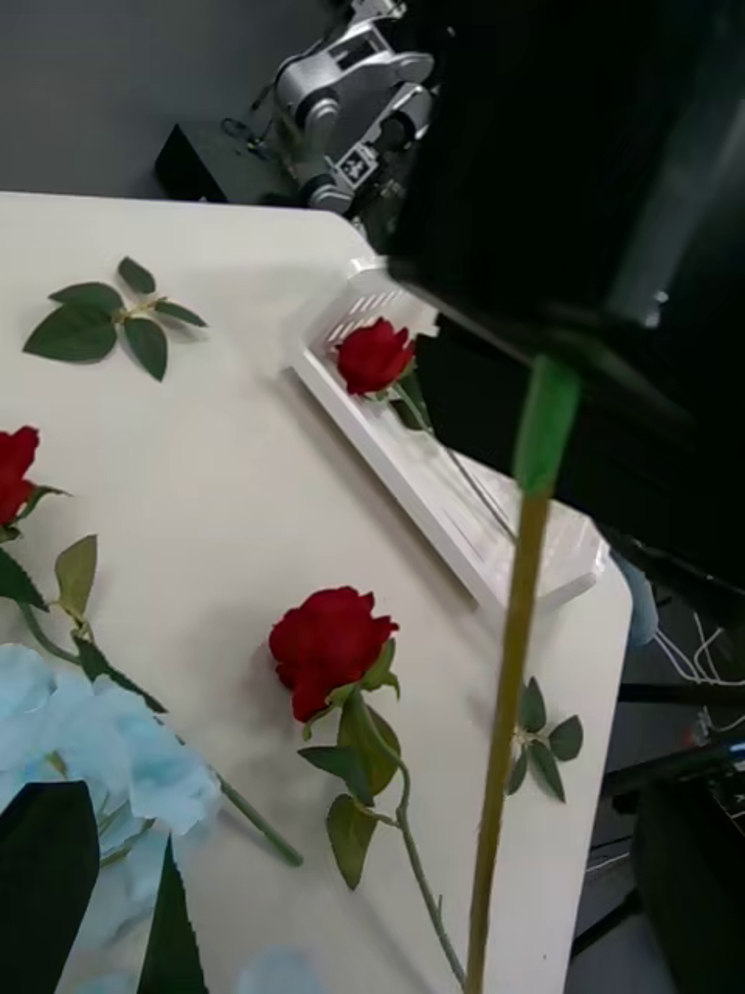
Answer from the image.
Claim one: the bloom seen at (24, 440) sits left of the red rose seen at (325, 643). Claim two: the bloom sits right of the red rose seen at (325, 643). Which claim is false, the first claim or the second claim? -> The second claim
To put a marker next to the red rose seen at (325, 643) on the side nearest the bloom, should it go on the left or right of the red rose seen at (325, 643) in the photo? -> Left
